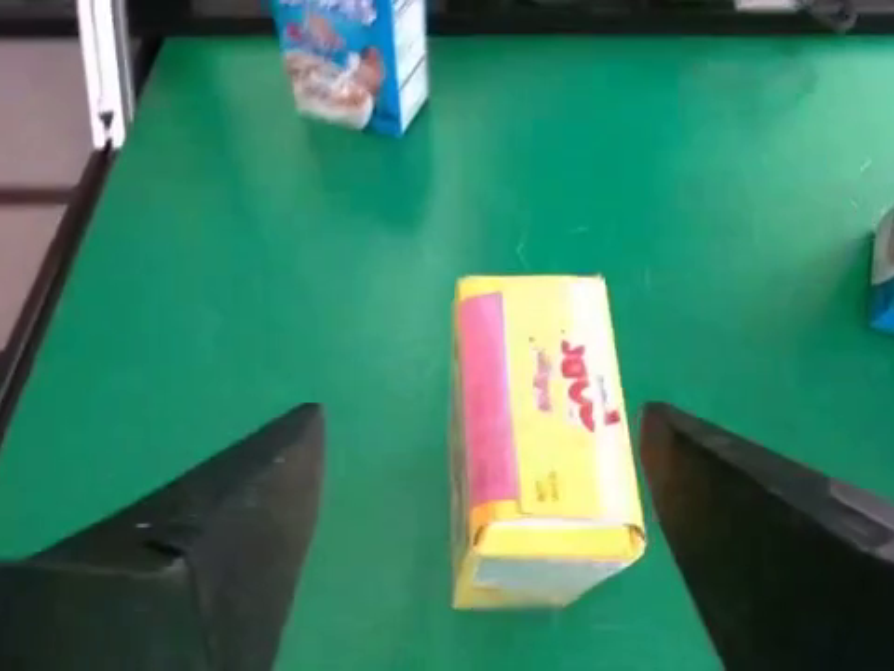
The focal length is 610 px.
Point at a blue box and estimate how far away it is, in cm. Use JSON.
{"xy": [351, 40], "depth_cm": 31.9}
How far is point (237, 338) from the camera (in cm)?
30.0
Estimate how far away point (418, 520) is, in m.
0.254
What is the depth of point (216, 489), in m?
0.071
